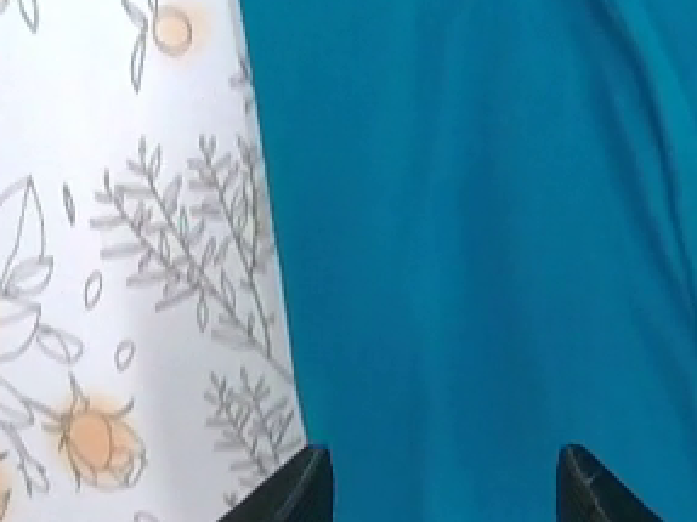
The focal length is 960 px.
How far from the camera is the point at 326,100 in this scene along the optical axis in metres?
0.200

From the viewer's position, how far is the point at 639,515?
0.106m

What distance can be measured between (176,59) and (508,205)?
0.246ft

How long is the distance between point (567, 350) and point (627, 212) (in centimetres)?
3.1

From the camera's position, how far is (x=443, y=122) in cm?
19.7

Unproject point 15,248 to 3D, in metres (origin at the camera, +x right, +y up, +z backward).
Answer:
(-0.071, 0.002, -0.213)

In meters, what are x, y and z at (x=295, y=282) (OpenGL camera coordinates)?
(-0.011, -0.005, -0.204)

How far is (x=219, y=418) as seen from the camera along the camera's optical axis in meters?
0.210

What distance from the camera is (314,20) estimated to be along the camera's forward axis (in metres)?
0.199

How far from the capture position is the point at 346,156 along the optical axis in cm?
20.0

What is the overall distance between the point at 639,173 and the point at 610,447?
2.29 inches

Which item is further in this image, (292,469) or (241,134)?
(241,134)

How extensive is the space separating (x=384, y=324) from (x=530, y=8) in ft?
0.232

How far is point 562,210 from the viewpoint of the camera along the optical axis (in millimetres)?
195

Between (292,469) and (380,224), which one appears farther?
(380,224)

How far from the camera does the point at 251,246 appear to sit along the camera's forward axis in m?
0.206

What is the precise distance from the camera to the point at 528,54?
19.4cm

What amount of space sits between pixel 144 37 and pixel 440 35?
61 mm

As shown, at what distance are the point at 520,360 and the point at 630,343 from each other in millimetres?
23

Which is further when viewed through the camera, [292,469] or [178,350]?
[178,350]

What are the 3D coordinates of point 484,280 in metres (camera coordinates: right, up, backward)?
(0.029, -0.004, -0.198)
